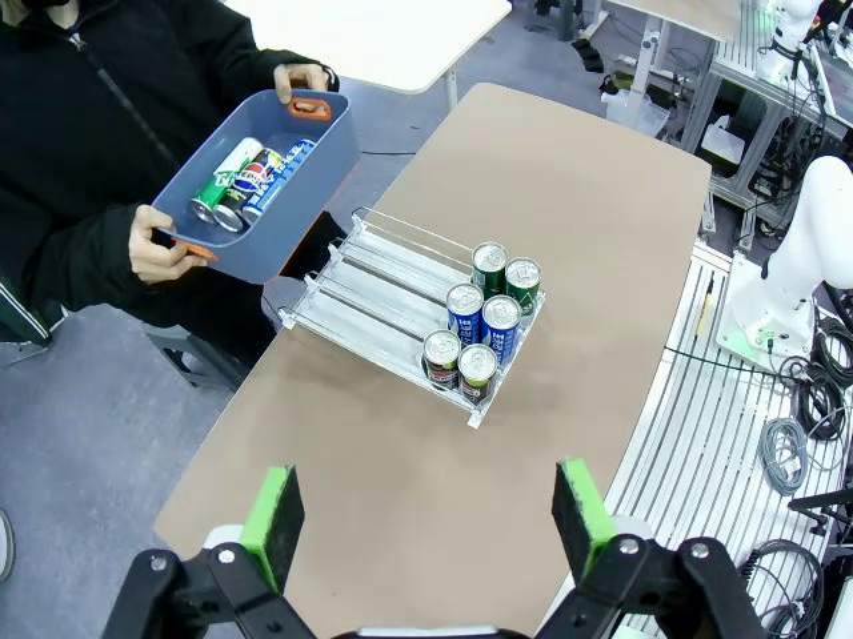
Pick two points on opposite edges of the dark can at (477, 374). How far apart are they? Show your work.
Physical size ≈ 4.5 cm
Edges: (460, 374), (495, 374)
Apparent size = 495 - 460 = 35 px
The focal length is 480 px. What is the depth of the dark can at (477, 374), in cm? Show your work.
Distance from the camera = focal length * physical size / apparent size = 480 * 4.5 / 35 = 61.7 cm
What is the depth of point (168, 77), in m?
0.59
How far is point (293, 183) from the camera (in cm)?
56.1
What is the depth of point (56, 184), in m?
0.52
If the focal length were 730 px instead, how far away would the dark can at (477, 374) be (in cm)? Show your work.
Distance from the camera = focal length * physical size / apparent size = 730 * 4.5 / 35 = 93.9 cm
